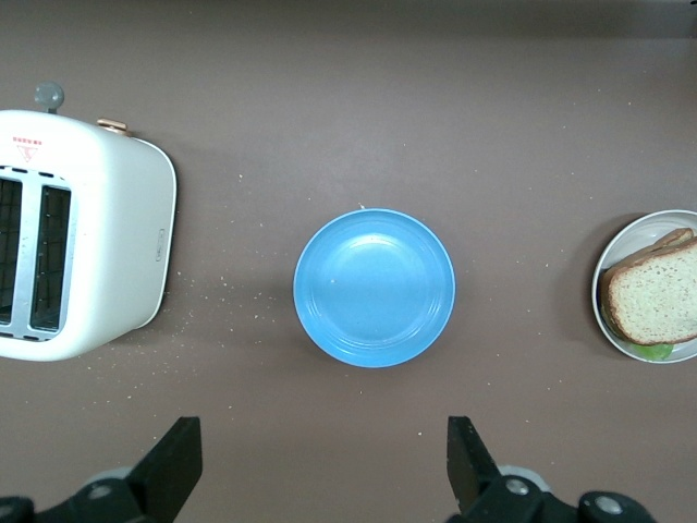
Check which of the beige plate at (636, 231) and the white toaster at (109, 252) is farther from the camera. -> The beige plate.
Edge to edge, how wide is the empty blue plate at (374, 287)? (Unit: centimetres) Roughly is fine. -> About 20 cm.
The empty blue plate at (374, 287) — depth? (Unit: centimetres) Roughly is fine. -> About 53 cm.
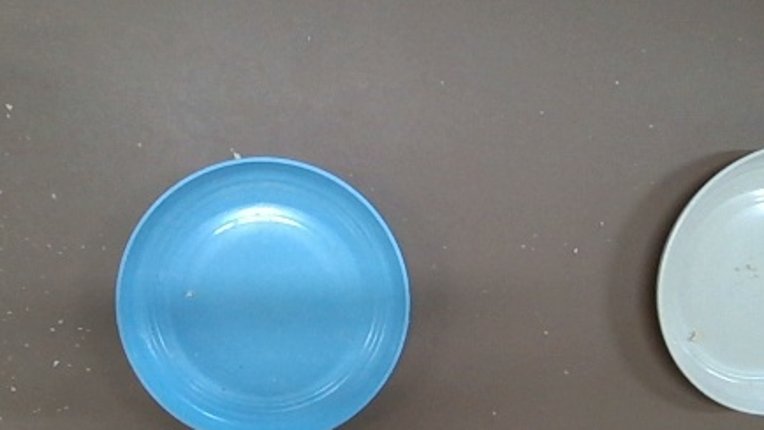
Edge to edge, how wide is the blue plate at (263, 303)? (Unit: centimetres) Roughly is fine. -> About 20 cm.
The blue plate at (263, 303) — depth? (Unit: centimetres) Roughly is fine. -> About 48 cm.
